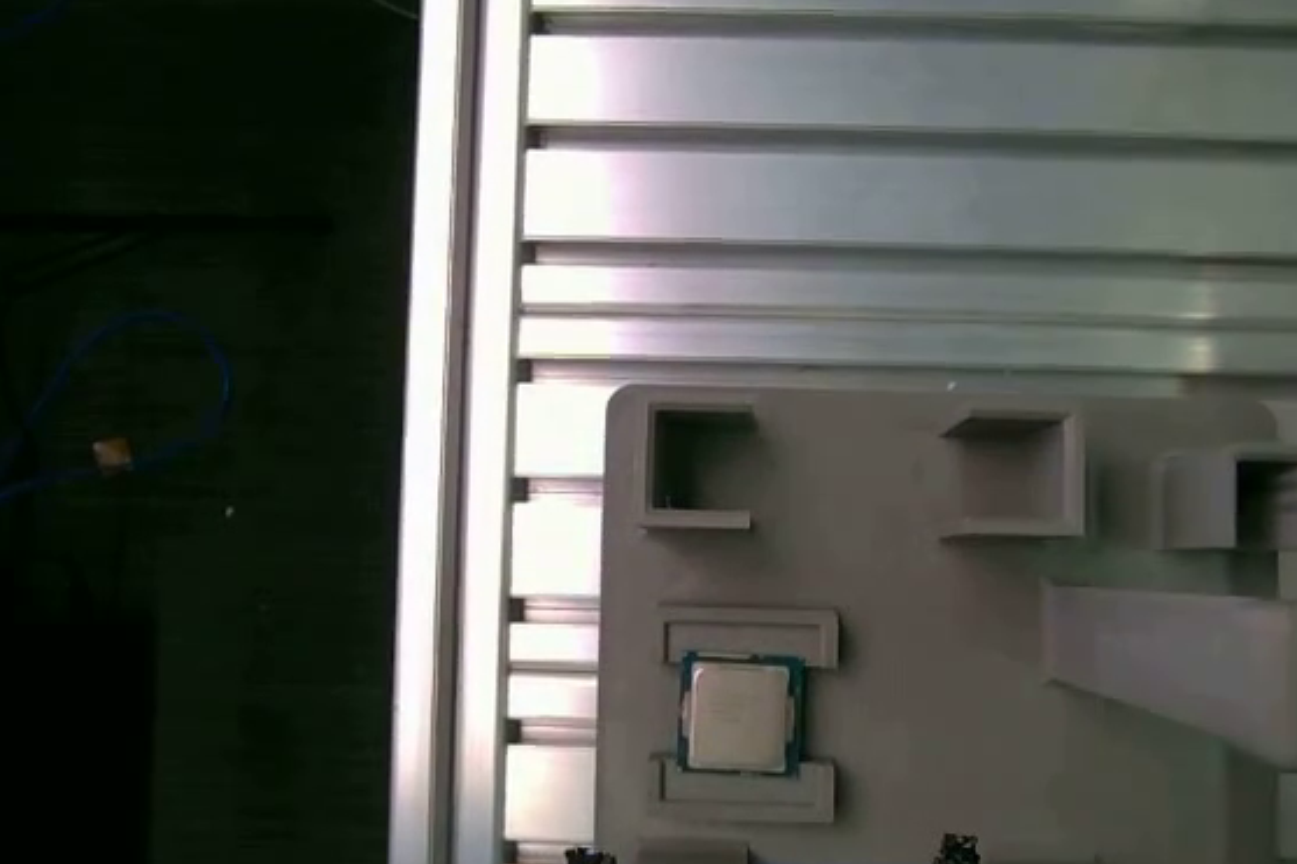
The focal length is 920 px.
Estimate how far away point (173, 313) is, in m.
1.193
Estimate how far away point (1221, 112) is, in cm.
30.7
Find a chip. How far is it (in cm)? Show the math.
Pixel: (739, 699)
Endpoints: (680, 711), (799, 717)
Apparent size = sqrt((799 - 680)^2 + (717 - 711)^2) = 119 px
Real size ≈ 3.6 cm
Distance = focal length * real size / apparent size = 920 * 3.6 / 119 = 27.8 cm
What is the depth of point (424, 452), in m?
0.307
